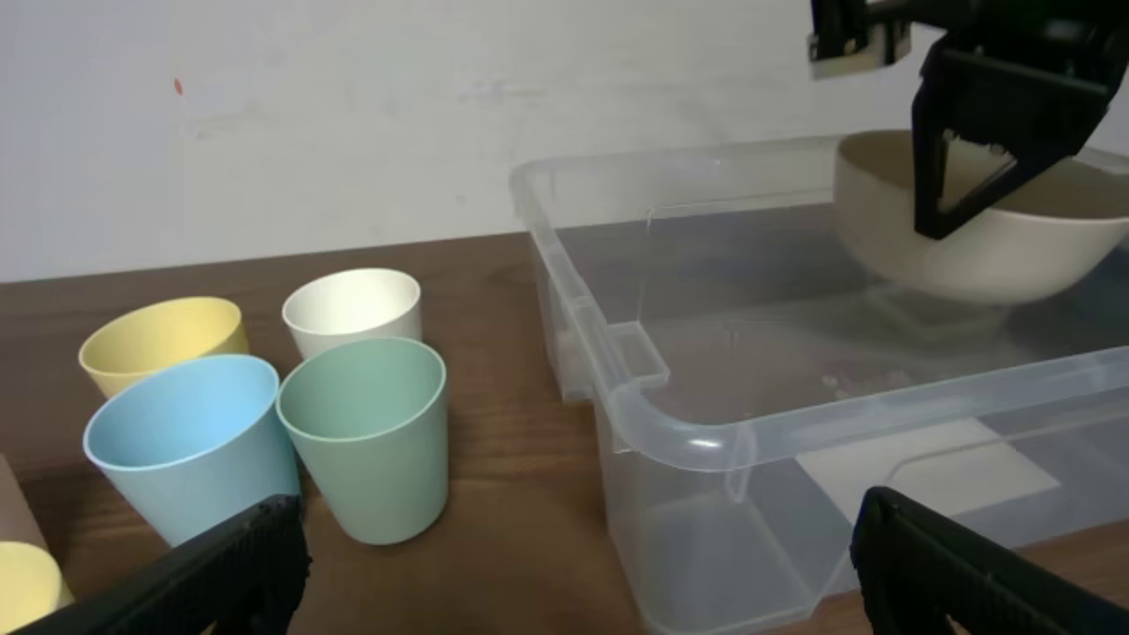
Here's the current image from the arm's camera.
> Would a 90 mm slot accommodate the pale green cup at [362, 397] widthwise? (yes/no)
Yes.
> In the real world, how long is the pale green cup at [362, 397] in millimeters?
Around 101 mm.
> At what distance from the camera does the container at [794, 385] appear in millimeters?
Around 383 mm.
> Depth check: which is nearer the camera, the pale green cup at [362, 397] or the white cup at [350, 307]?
The pale green cup.
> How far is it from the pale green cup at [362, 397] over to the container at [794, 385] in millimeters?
Around 273 mm.
